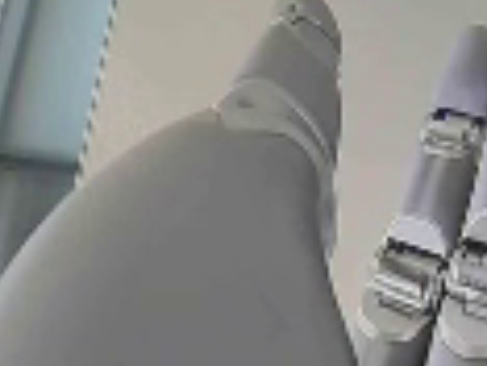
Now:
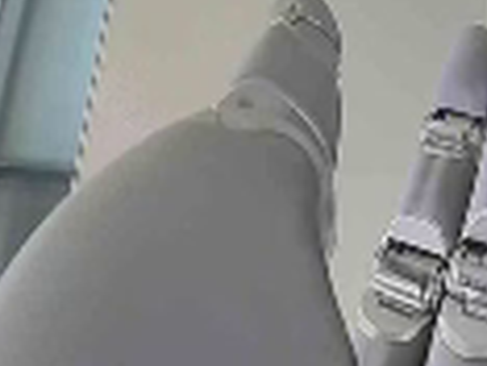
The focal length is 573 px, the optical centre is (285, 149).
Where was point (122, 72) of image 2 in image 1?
[128, 66]
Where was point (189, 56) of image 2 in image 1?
[194, 51]
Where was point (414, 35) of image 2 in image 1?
[418, 36]
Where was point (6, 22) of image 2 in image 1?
[11, 14]
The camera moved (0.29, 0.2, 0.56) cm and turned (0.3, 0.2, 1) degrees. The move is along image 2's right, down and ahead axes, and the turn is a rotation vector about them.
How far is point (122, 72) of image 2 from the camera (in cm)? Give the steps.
In image 1: (128, 66)
Lens distortion: too large to triangulate
Estimated depth ≈ 116.7 cm
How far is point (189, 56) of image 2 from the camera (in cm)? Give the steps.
In image 1: (194, 51)
Lens distortion: too large to triangulate
Estimated depth ≈ 110.0 cm
